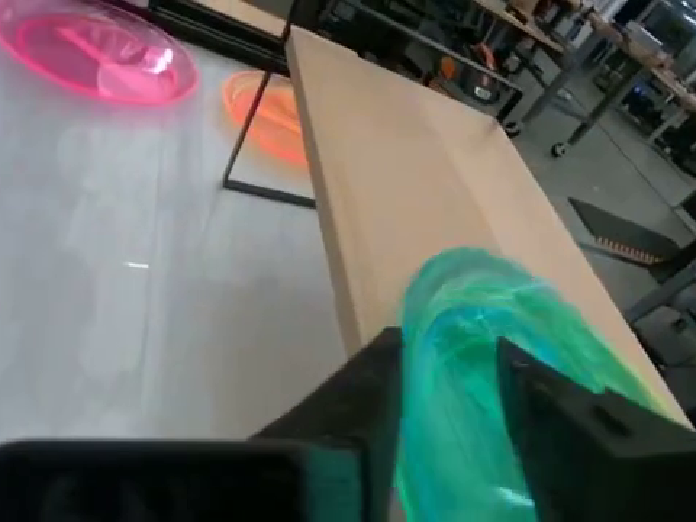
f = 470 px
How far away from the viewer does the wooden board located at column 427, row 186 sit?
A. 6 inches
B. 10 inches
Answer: B.
